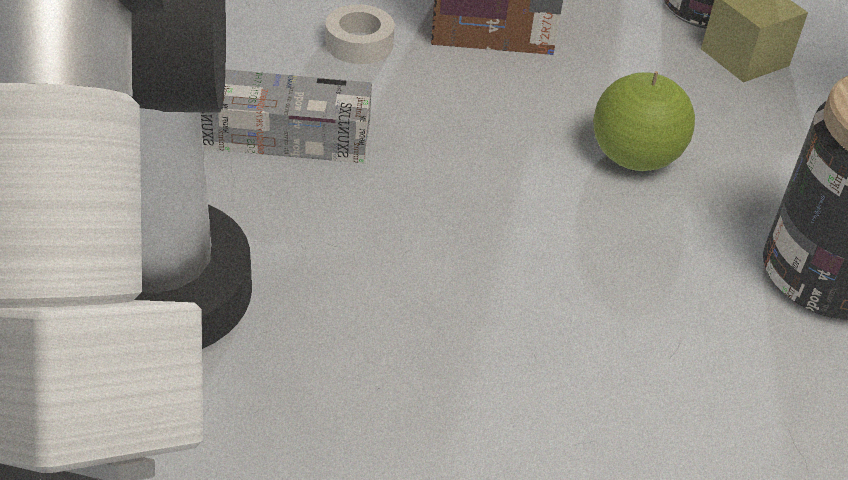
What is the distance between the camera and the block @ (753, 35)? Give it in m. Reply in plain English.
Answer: Relative to the camera, the block @ (753, 35) sits at a depth of 0.874 m.
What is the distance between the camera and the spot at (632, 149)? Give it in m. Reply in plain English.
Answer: Relative to the camera, the spot at (632, 149) sits at a depth of 0.778 m.
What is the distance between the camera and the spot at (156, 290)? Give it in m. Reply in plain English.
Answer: Relative to the camera, the spot at (156, 290) sits at a depth of 0.652 m.
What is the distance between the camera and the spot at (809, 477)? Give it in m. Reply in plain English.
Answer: Relative to the camera, the spot at (809, 477) sits at a depth of 0.636 m.
